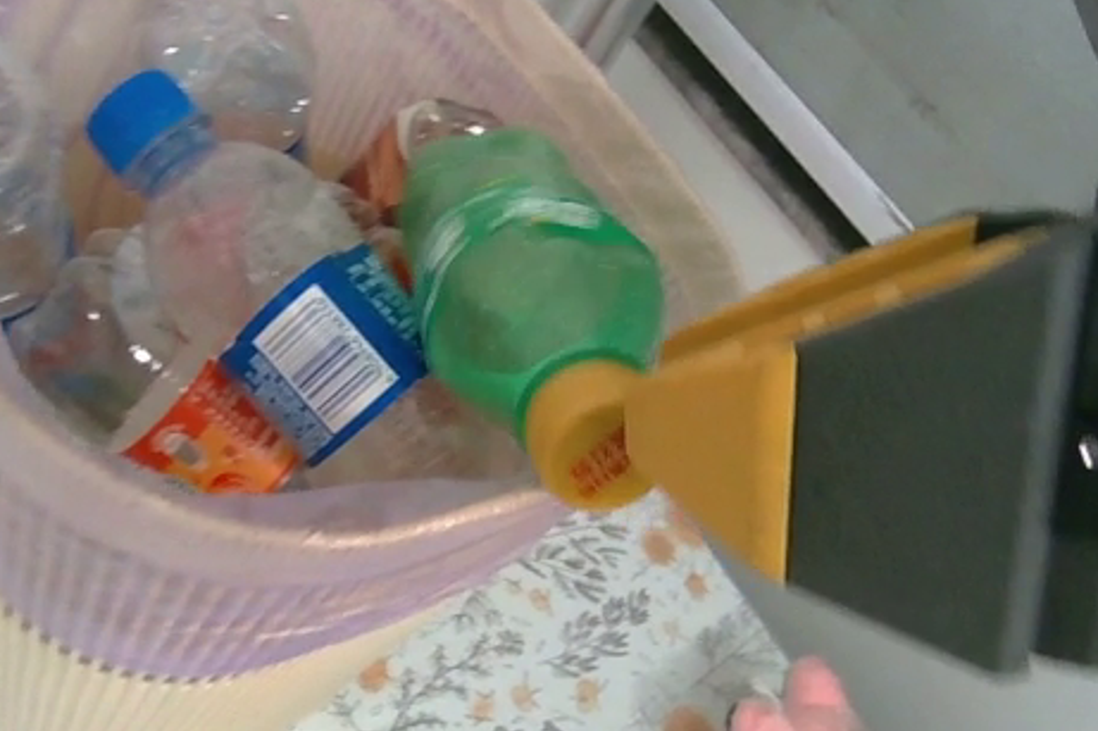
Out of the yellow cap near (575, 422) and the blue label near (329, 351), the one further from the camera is the blue label.
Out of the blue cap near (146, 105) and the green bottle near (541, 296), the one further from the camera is the blue cap.
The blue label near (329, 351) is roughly 50mm across.
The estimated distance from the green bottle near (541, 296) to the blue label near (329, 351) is 65mm.
